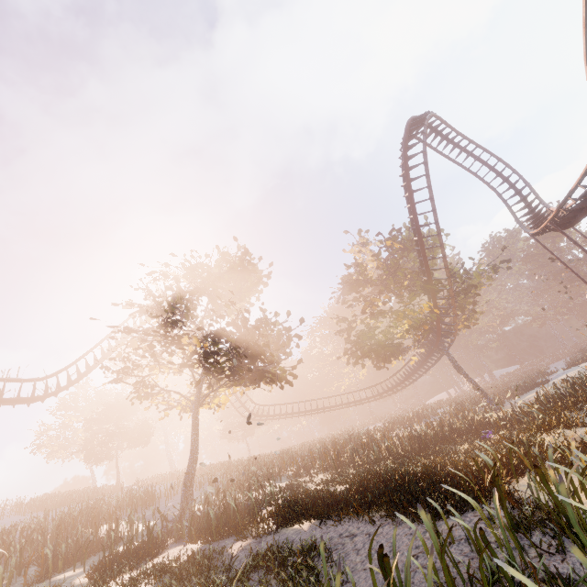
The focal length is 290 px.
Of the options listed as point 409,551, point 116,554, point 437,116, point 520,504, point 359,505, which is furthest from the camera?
point 437,116

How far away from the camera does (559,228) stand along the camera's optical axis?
17.0 meters

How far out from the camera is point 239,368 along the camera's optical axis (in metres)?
15.8

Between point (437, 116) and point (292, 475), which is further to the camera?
point (437, 116)

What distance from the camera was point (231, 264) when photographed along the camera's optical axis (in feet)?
65.8

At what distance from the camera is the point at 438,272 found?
78062 millimetres

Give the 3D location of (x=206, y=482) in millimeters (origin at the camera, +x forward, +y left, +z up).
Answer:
(25203, 7443, -16264)

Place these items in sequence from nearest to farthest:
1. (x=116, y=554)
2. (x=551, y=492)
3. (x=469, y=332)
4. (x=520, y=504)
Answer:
1. (x=551, y=492)
2. (x=520, y=504)
3. (x=116, y=554)
4. (x=469, y=332)

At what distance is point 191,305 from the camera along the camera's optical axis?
1986cm

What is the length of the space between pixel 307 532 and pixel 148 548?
21.8 feet

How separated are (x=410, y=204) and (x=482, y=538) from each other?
22396 millimetres

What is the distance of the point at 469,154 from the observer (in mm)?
28672

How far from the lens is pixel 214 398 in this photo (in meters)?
21.2

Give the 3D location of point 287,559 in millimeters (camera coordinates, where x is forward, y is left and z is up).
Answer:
(6836, 139, -6206)

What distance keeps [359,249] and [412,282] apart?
373 inches

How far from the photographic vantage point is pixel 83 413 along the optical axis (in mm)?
48312

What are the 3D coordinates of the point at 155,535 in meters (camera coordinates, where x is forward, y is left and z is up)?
(13.37, 6.29, -11.01)

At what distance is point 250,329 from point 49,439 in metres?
51.8

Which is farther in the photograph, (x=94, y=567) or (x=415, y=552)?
(x=94, y=567)

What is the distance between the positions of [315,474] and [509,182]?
100ft

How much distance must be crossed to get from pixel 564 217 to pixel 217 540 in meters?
22.8

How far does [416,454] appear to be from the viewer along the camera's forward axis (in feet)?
53.5

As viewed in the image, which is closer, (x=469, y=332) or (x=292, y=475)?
(x=292, y=475)
